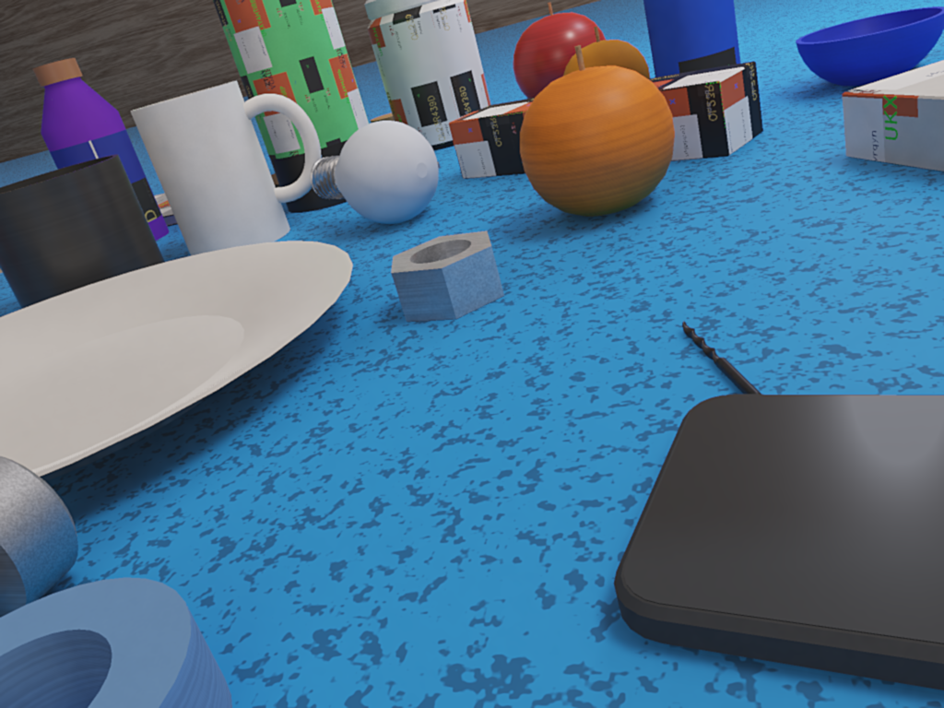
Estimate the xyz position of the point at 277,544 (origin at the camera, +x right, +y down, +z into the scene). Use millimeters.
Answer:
(-46, 45, 184)

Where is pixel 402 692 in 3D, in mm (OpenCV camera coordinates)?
(-12, 58, 133)

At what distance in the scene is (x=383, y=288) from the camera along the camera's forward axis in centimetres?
34.7

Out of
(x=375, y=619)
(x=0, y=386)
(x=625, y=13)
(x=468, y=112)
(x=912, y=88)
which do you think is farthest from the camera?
(x=625, y=13)

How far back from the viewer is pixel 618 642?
0.131 meters

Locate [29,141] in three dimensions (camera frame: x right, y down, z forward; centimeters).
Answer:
(-212.9, -102.4, 378.0)

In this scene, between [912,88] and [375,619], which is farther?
[912,88]

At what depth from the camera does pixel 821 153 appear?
0.360m

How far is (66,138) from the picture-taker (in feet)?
1.869

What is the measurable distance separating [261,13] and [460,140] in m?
0.151

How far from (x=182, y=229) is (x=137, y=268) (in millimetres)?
44

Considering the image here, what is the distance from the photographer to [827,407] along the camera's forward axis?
6.39 inches

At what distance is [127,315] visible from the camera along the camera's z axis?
388mm

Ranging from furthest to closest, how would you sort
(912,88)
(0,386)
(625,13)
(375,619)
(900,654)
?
(625,13), (0,386), (912,88), (375,619), (900,654)

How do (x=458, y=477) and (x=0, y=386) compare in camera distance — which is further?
(x=0, y=386)

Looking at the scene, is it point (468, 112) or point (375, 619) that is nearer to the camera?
point (375, 619)

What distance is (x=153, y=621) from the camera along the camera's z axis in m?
0.137

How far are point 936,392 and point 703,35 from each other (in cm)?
36.5

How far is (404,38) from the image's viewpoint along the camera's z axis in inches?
24.45

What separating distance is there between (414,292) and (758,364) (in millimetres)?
132

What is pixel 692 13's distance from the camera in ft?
1.539

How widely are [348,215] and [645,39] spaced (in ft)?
2.412

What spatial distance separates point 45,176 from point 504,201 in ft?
0.954
